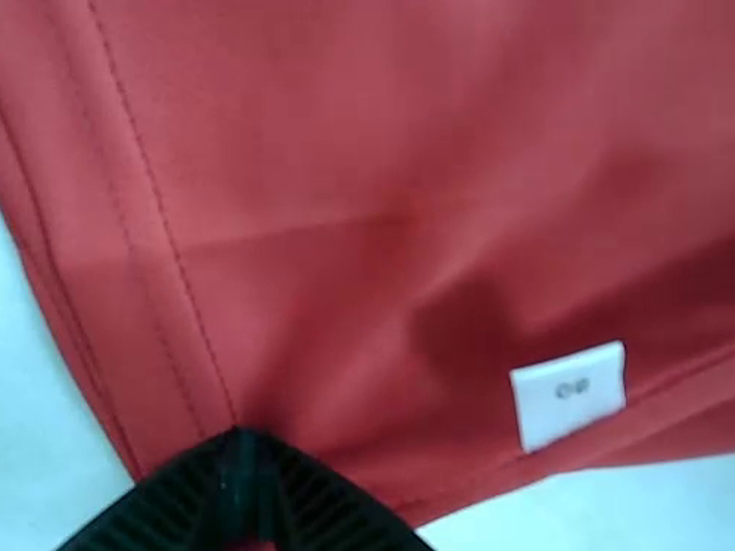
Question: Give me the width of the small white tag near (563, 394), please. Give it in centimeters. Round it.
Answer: 2 centimeters

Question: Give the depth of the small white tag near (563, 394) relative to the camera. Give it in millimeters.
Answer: 121 millimeters

